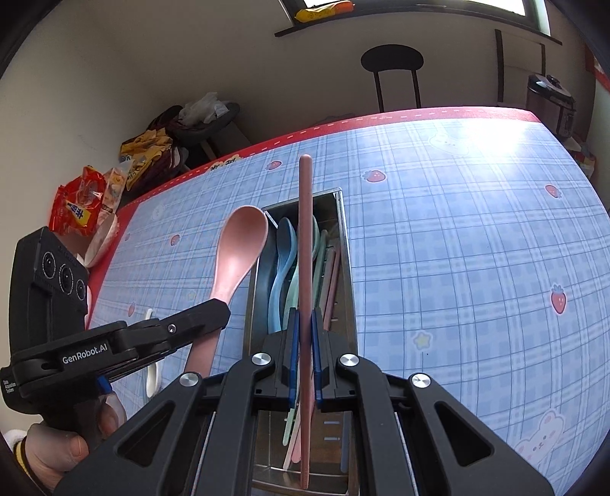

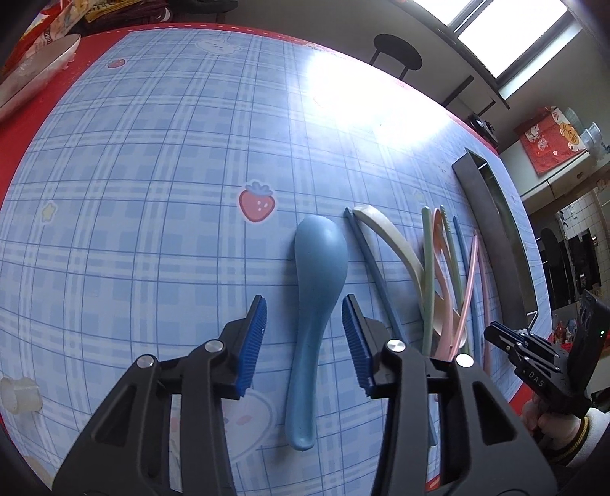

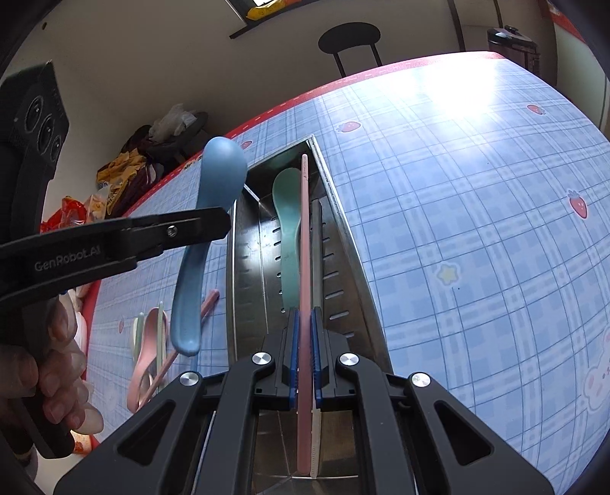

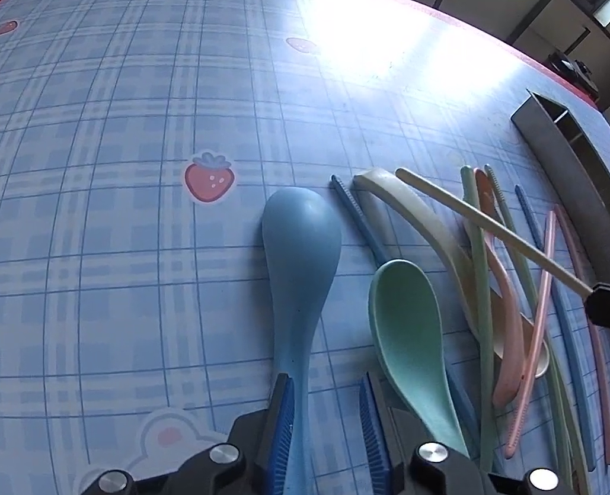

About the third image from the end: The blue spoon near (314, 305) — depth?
12.9 cm
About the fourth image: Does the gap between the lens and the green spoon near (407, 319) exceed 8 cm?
yep
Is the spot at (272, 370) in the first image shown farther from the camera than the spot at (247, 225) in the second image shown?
nope
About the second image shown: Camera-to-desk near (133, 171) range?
12.4 cm
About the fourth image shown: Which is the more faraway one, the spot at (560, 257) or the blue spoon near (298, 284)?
the spot at (560, 257)
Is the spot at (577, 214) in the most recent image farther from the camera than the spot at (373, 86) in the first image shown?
nope
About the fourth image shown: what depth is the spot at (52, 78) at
17.7 cm
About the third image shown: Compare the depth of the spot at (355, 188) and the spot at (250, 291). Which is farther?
the spot at (355, 188)
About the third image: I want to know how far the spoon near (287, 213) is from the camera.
20.8 cm
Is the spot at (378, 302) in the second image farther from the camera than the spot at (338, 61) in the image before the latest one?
nope
